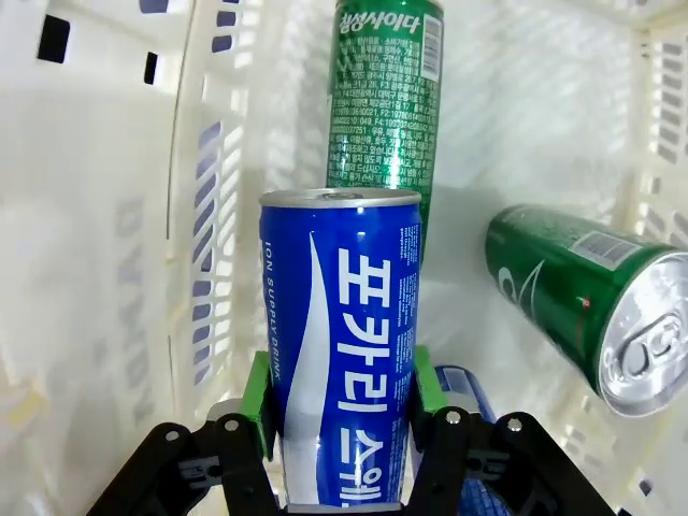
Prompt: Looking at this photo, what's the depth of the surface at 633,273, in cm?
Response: 8.4 centimetres

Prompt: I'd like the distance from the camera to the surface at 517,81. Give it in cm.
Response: 18.7 centimetres

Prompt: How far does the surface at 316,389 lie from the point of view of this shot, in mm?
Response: 113 millimetres

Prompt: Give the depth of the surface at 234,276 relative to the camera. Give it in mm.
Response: 218 millimetres

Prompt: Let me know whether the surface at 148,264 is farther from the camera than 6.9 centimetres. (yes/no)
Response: yes

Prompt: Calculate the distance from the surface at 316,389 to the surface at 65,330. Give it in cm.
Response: 7.2 centimetres

